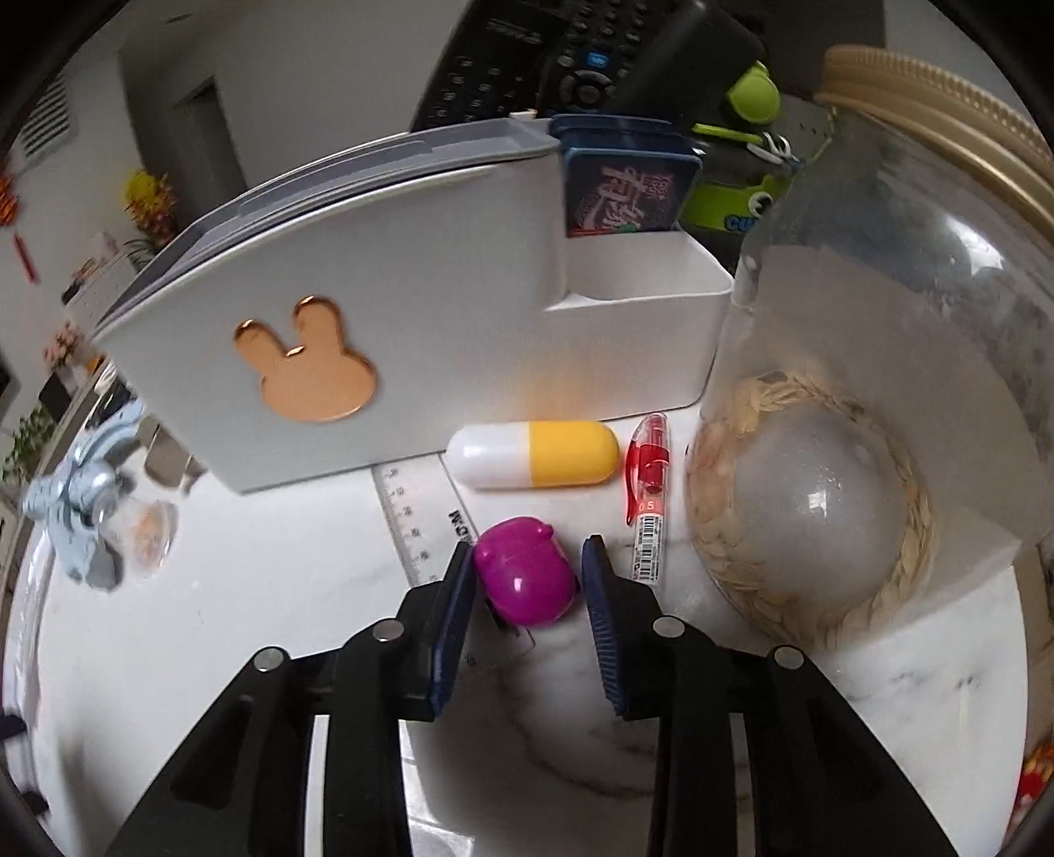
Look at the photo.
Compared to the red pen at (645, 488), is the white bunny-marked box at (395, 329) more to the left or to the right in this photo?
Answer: left
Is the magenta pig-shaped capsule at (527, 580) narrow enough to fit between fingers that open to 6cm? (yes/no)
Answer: yes
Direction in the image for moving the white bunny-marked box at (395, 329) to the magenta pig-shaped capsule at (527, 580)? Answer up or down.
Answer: down
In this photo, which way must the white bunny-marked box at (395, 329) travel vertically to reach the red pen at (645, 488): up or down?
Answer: down
